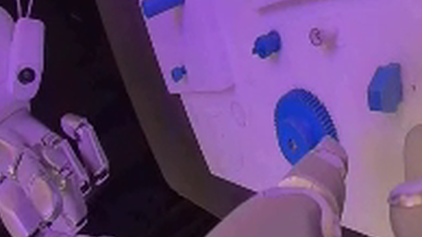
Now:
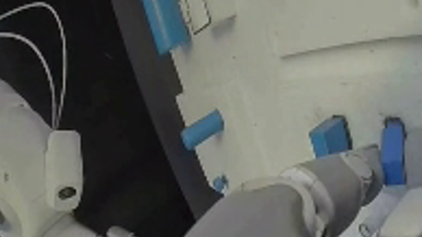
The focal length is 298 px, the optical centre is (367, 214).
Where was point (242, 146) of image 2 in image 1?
[201, 18]
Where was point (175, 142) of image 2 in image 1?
[138, 68]
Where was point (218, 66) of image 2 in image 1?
out of view
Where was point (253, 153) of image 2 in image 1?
[211, 22]
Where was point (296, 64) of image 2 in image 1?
out of view
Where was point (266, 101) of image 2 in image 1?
out of view
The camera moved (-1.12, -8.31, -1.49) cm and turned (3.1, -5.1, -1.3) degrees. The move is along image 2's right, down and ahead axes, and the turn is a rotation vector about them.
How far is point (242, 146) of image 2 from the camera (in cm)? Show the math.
In image 1: (201, 18)
Lens distortion: too large to triangulate
Depth by eye: about 26.3 cm
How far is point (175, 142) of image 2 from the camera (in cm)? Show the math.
In image 1: (138, 68)
Lens distortion: too large to triangulate
Depth by eye: about 45.1 cm
